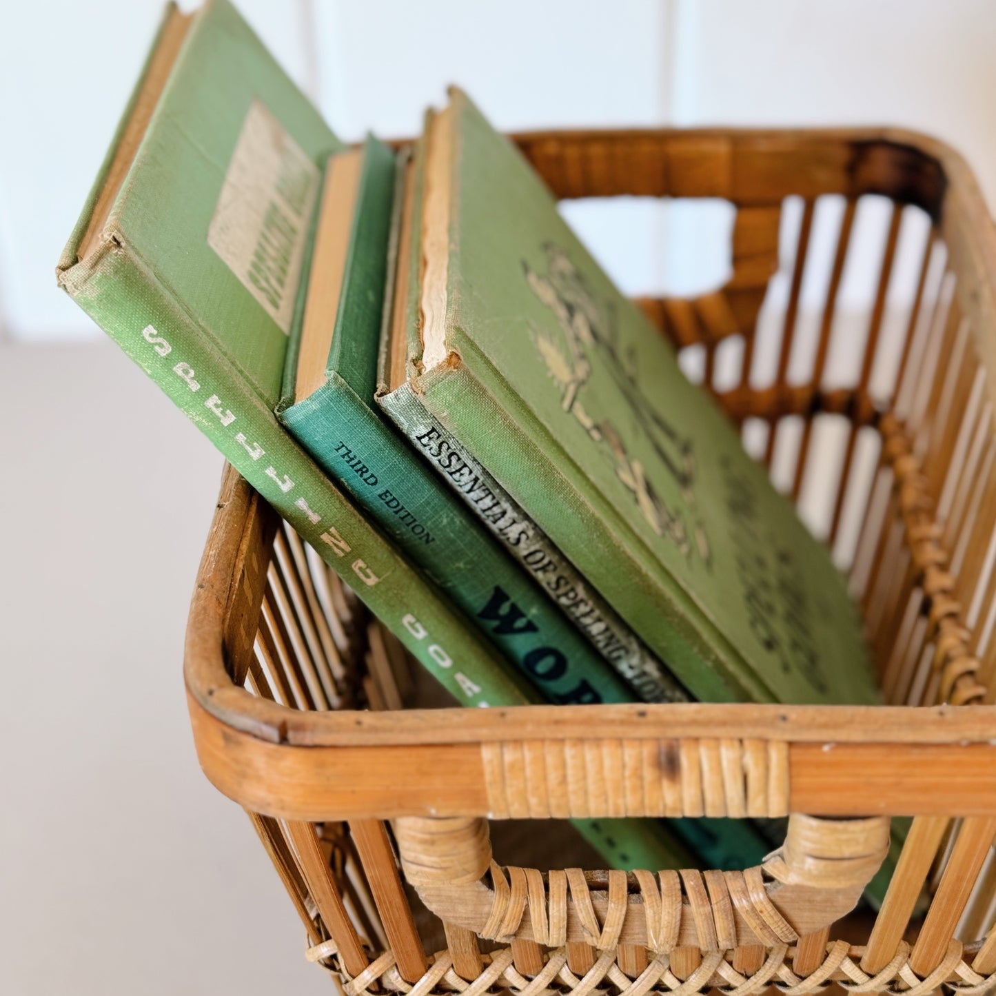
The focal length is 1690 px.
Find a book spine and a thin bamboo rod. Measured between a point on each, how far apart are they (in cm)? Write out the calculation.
Book spine: pixel (318, 507), depth ≈ 37.2 cm
Thin bamboo rod: pixel (868, 360), depth ≈ 59.5 cm
Offset across the image ≈ 17.7 cm
Depth offset = 59.5 − 37.2 = 22.3 cm
Total distance = √(offset across the image² + depth offset²) = √(17.7² + 22.3²) = 28.5 cm
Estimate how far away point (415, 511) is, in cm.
37.8
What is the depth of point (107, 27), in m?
0.717
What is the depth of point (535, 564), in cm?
38.9
